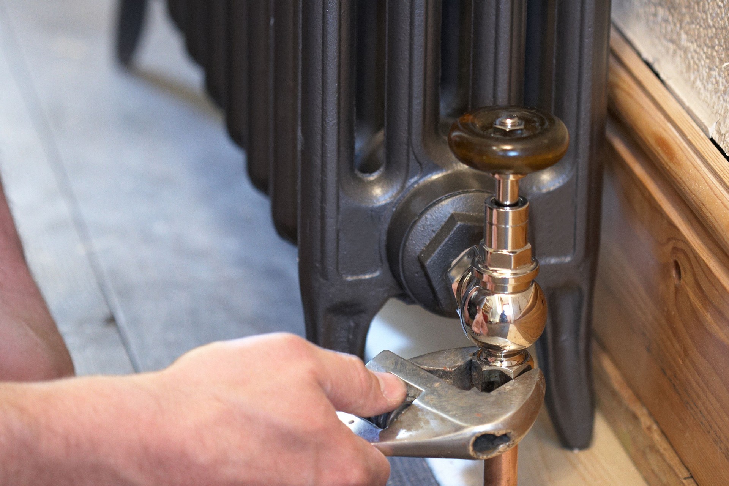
**Question:** What's the biggest dimension of the chrome radiator valve at (504, 242)? Measure in centimetres.
**Answer:** 12 cm

**Question:** how long is the wrench jaw at (451, 409) actually, not in the image
Measure in centimetres.
**Answer:** 9 cm

**Question:** Whats the length of the hexagonal brass nut at (496, 374)
Measure in centimetres.
**Answer:** 3 cm

**Question:** What is the depth value of the chrome radiator valve at (504, 242)? Measure in centimetres.
**Answer:** 54 cm

